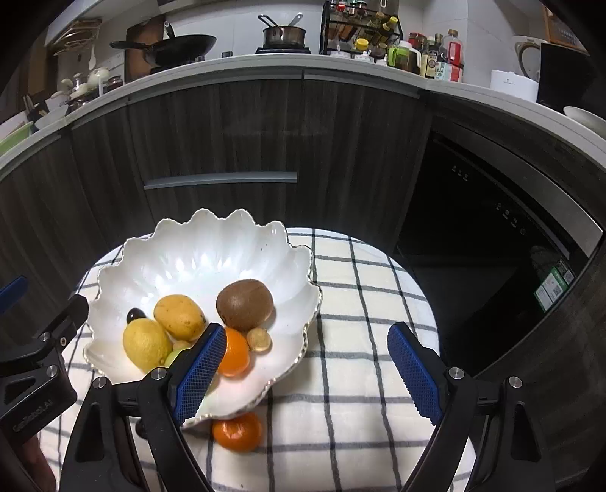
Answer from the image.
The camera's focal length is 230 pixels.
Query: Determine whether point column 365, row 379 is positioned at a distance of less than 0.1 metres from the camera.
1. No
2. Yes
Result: 1. No
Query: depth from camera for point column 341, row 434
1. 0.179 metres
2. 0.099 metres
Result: 1. 0.179 metres
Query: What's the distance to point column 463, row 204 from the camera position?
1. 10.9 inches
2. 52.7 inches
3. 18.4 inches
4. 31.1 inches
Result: 3. 18.4 inches
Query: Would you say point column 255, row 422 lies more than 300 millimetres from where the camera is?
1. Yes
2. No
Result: 2. No
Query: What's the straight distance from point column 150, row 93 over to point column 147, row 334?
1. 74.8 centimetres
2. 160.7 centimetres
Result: 1. 74.8 centimetres
